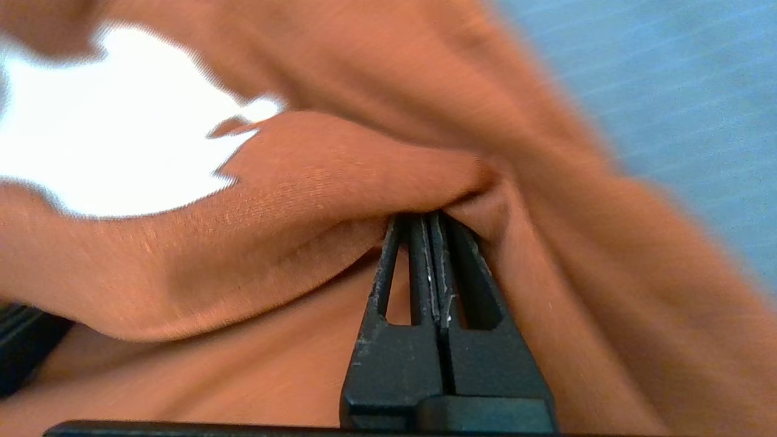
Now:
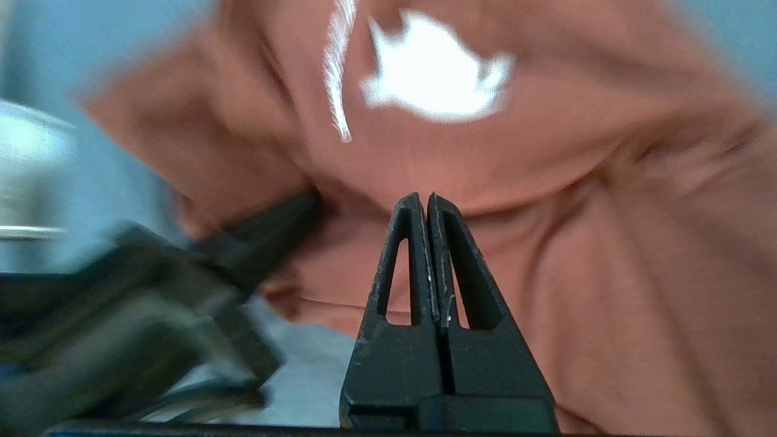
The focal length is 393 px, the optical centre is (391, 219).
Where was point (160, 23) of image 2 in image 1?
out of view
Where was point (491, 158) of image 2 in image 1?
[230, 255]
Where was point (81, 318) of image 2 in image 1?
out of view
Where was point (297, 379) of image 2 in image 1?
out of view
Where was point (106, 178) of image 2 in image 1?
out of view
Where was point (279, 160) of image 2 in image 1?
out of view
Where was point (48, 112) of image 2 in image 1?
out of view
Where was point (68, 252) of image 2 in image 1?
out of view
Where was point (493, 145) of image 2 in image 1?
[230, 234]
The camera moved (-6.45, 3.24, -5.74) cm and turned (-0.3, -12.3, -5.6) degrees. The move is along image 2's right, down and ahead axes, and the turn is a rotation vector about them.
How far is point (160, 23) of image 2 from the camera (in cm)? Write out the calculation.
Same point in image 1: out of view, so can't triangulate
Depth by eye ≈ 26.6 cm
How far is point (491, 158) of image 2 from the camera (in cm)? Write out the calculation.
Same point in image 1: (230, 255)
Lens distortion: small
Without the rotation = (230, 255) rotated by (0.3, 12.3, 5.6) degrees = (319, 240)
Parallax in x = 319 − 491 = -172 px
Pixels from centre = 319 − 391 = -72 px
Depth = (focal length × move right − pixels from centre × move ahead) ÷ parallax = (393 × (-6.45) − (-72) × (-5.74)) ÷ (-172) = (-2534.85 − 413.28) ÷ (-172) = -2948.13 ÷ (-172) = 17.1 cm
